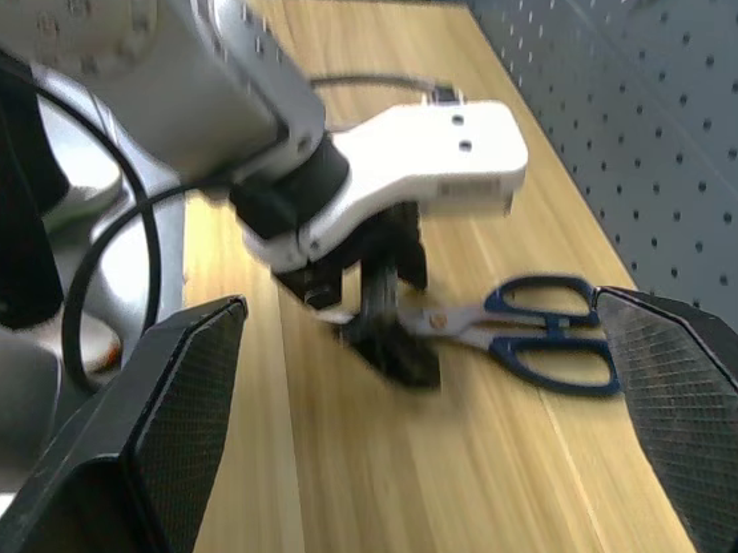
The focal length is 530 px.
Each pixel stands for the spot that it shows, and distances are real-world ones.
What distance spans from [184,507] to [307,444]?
18.7 centimetres

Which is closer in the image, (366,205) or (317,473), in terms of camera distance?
(366,205)

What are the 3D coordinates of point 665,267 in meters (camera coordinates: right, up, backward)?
(0.179, 0.005, -0.316)

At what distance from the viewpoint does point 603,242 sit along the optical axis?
367 mm

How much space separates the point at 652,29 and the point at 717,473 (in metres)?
0.322

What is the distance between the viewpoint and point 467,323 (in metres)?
0.301

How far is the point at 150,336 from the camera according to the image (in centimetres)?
7.9

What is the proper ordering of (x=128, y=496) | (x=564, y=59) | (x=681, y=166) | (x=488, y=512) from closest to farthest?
(x=128, y=496) < (x=488, y=512) < (x=681, y=166) < (x=564, y=59)

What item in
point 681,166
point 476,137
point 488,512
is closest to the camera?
point 476,137

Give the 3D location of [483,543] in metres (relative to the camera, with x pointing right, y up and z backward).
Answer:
(0.051, -0.119, -0.236)

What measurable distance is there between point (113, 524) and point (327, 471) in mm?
192

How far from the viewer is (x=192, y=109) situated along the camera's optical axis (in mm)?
169

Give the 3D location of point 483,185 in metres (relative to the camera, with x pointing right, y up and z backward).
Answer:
(0.044, 0.035, -0.201)

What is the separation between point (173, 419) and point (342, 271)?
0.157 m

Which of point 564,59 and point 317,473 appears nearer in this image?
point 317,473

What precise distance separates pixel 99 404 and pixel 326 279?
0.523 feet

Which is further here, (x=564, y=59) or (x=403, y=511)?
(x=564, y=59)

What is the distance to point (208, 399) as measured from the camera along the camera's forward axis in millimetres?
83

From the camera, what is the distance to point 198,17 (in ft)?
0.506

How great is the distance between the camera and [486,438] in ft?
0.873

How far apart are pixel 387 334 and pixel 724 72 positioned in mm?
222

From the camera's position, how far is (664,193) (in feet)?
1.024

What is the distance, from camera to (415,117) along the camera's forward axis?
0.219m
